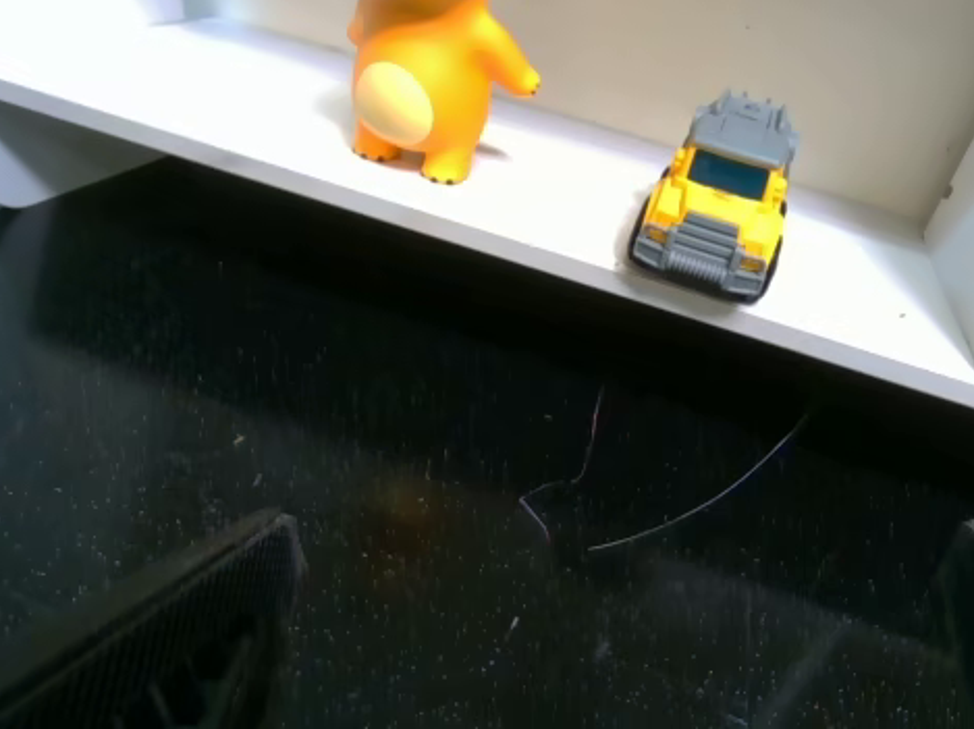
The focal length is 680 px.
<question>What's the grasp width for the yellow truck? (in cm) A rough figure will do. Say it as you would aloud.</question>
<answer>five centimetres</answer>
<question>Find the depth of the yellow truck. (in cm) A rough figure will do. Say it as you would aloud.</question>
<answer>twenty-six centimetres</answer>
